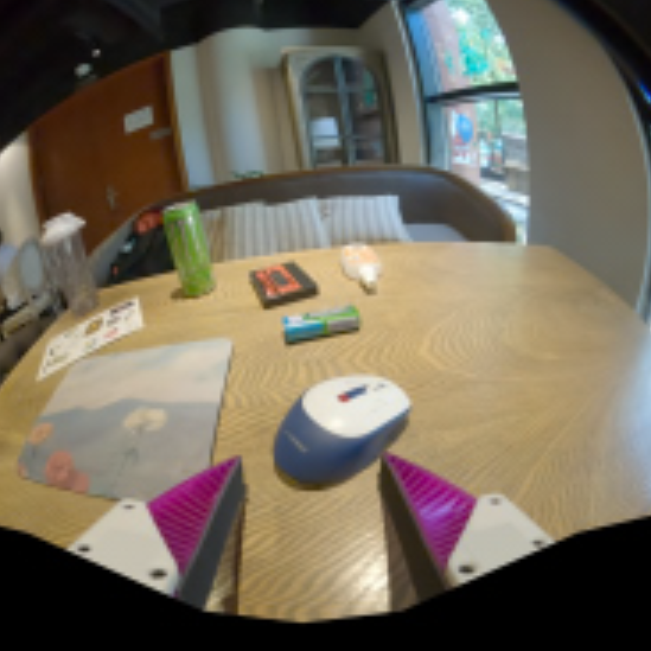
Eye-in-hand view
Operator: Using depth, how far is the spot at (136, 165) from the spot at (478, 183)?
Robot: 304.1cm
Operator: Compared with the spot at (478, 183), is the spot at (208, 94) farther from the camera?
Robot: Yes
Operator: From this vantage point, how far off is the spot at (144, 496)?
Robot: 18.2cm
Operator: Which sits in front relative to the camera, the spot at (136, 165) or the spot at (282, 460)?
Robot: The spot at (282, 460)
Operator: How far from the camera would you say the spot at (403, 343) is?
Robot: 32.6cm
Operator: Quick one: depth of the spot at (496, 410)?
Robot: 23.1cm
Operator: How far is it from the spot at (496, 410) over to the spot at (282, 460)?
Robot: 18.1cm
